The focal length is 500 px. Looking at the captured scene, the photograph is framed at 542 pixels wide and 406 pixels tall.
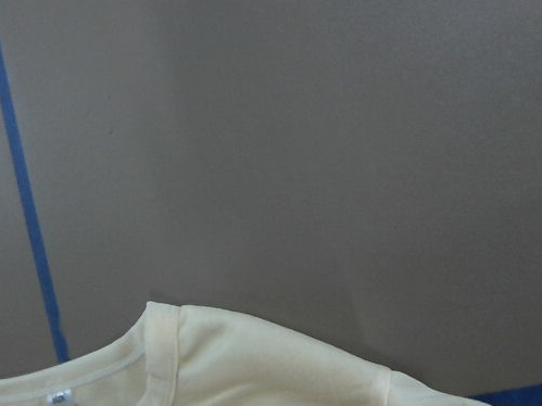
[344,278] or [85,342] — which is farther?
[85,342]

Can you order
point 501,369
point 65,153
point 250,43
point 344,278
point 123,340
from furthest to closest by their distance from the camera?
point 65,153
point 123,340
point 250,43
point 344,278
point 501,369

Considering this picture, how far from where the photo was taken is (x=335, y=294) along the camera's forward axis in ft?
0.81

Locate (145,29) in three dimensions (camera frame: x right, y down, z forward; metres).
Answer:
(-0.074, -0.102, 0.295)

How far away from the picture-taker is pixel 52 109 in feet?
1.05

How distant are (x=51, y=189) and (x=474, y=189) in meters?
0.25

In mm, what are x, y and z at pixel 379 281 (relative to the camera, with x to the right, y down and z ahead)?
(52, 38, 240)

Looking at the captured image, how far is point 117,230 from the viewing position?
0.978 ft

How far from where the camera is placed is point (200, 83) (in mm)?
280

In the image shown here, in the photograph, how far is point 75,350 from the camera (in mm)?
309

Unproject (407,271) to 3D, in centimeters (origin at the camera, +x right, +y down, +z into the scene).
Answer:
(6.4, 3.2, 23.5)

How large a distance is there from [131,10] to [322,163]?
0.15 meters

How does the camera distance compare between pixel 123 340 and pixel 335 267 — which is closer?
pixel 335 267

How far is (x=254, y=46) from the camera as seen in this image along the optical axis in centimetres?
26.8

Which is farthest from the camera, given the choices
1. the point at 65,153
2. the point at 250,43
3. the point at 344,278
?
the point at 65,153

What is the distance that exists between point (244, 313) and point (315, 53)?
140 millimetres

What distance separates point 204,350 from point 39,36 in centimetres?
22.5

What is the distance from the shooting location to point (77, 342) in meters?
0.31

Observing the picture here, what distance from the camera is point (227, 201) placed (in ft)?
0.89

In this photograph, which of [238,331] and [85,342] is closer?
[238,331]

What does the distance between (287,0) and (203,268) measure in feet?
0.49

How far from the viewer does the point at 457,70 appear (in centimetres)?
22.8

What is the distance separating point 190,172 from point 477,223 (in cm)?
15.1
